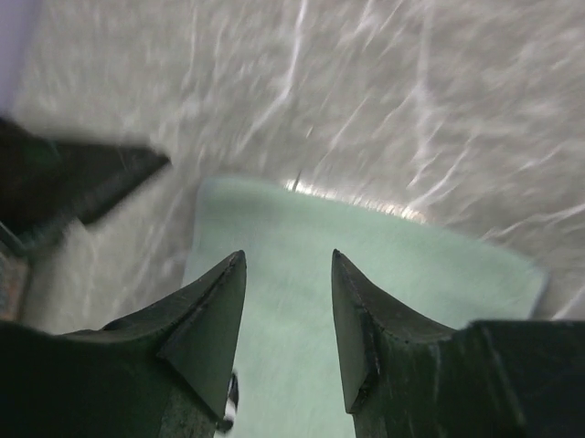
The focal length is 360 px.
Query: Looking at the image, how far left or right of the fingertips is the green towel at (455, 278)? Report lengths in mm.
Result: 106 right
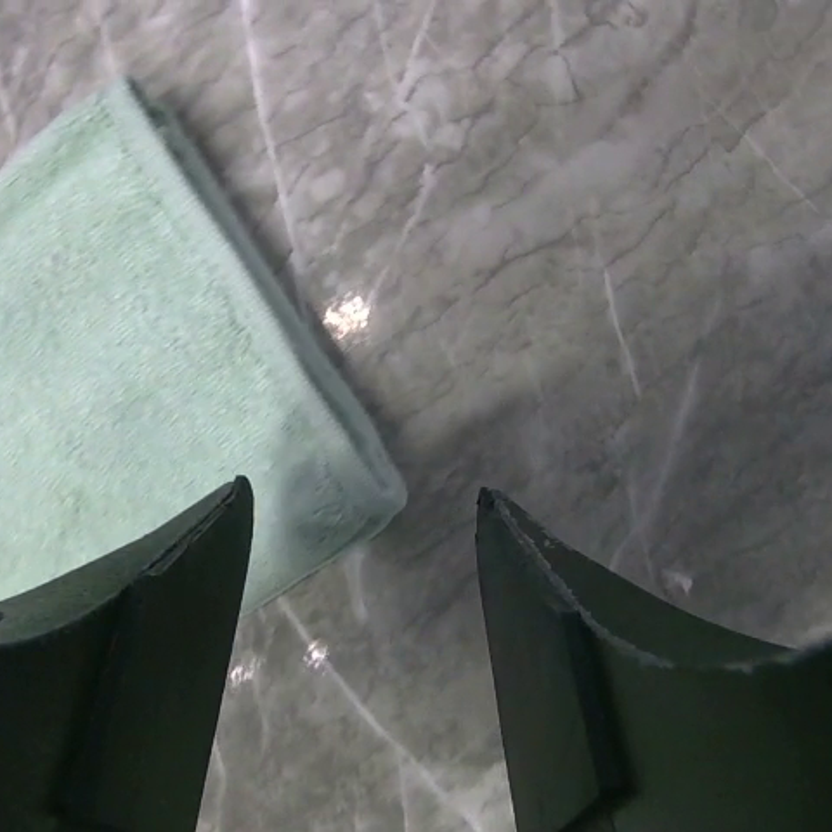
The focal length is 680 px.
Query: Looking at the image, how far left or right of the fingertips is the green towel at (89, 354)? Report lengths in mm.
Result: 71 left
